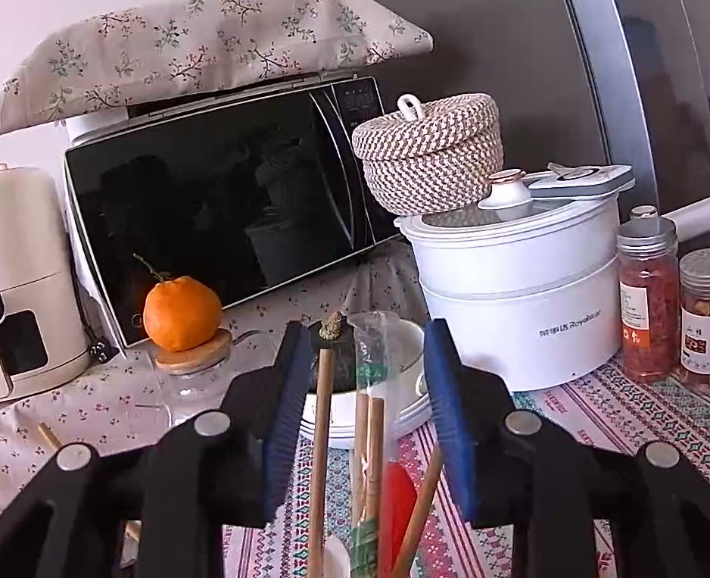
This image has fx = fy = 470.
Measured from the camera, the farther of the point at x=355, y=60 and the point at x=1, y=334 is the point at x=355, y=60.
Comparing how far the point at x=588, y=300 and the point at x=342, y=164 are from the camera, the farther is the point at x=342, y=164.
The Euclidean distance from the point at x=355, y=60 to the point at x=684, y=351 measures fifty-four centimetres.
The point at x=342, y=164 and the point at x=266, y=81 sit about sixteen centimetres from each other.
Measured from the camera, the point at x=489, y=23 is sixty-two centimetres away.
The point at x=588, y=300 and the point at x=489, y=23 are forty-nine centimetres apart.
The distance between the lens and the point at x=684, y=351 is thirty-four centimetres.
